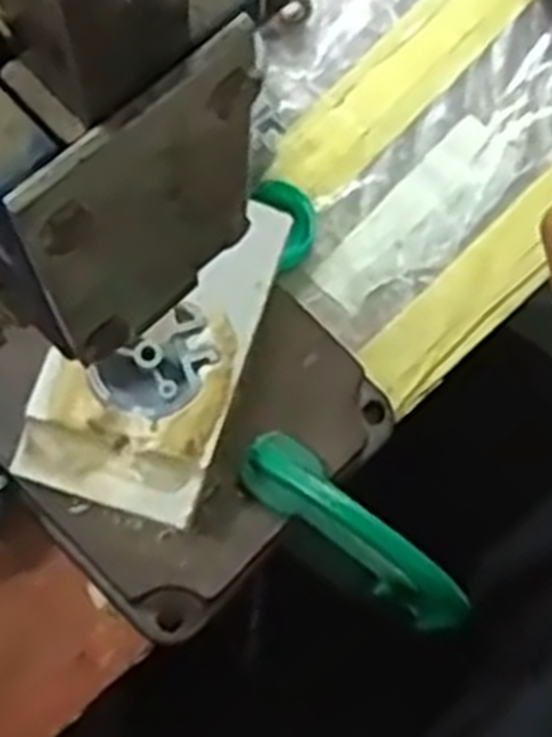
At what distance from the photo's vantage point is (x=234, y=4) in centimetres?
18.3

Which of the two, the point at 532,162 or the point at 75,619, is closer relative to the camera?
the point at 75,619

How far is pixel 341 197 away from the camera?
426mm

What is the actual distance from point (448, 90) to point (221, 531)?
0.21 m

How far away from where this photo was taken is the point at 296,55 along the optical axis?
17.51 inches

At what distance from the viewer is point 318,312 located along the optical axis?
41.4 centimetres

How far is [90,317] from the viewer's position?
0.786 ft

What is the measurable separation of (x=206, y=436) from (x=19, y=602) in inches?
3.70

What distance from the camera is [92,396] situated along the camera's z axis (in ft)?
1.13

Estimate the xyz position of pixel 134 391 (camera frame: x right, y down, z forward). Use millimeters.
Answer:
(-45, 7, 354)

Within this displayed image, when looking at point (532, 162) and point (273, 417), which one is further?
point (532, 162)

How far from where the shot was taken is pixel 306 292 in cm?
41.5

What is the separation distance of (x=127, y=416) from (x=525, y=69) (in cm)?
22.9

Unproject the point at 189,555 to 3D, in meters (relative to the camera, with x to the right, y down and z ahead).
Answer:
(-0.027, 0.060, 0.360)

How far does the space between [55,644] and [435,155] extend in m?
0.23

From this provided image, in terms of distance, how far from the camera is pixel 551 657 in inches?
17.70

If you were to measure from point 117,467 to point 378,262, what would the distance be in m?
0.14

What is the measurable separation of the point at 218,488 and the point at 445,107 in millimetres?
186

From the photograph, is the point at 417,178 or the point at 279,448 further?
the point at 417,178

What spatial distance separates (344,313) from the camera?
415 millimetres

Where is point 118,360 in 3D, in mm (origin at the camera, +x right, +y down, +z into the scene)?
(-49, -3, 350)
